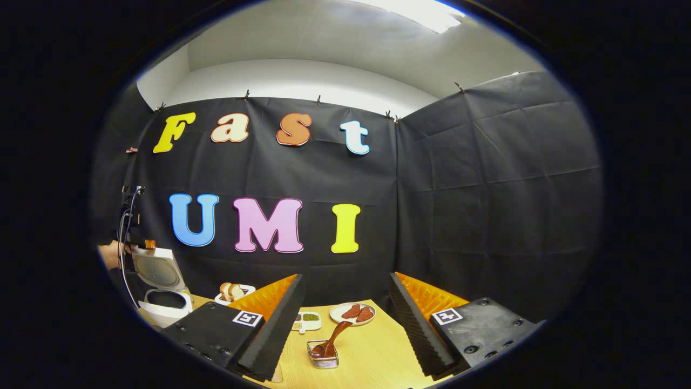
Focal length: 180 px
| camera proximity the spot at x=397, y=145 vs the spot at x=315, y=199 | The spot at x=315, y=199 |
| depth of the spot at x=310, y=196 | 34.9 inches |
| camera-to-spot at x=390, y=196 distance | 41.8 inches |
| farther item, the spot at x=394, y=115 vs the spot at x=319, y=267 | The spot at x=394, y=115 |
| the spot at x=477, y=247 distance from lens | 23.9 inches |
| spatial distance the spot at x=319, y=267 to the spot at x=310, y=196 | 16.9 inches |
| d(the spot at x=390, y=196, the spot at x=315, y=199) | 18.4 inches |
